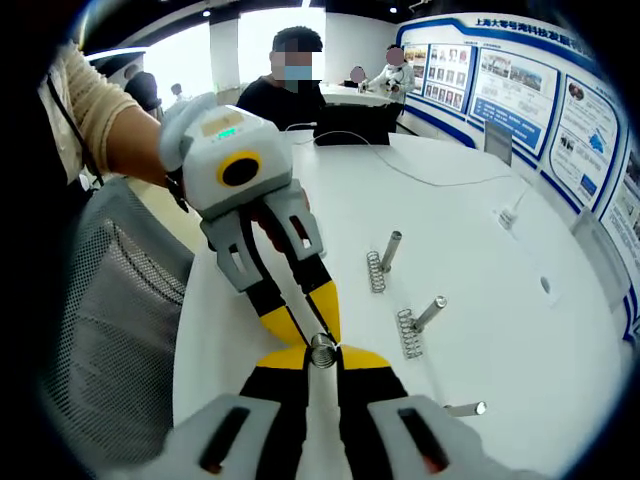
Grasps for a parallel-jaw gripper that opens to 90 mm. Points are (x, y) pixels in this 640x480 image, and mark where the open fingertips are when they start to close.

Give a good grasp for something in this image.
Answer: [[416, 304], [438, 327]]

